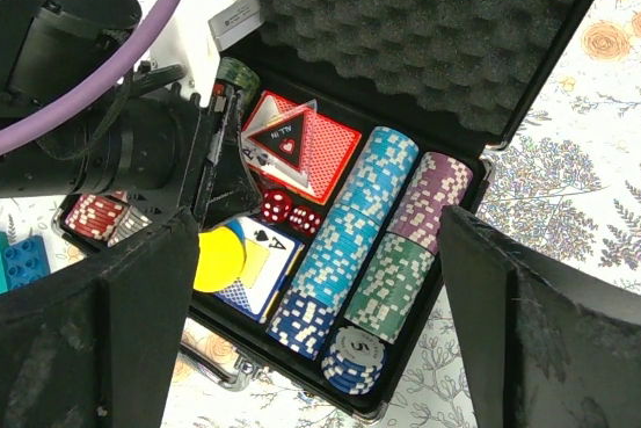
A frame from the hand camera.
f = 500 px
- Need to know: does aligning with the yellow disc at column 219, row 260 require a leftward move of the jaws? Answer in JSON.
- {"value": true}
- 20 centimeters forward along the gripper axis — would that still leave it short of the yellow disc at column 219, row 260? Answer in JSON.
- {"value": false}
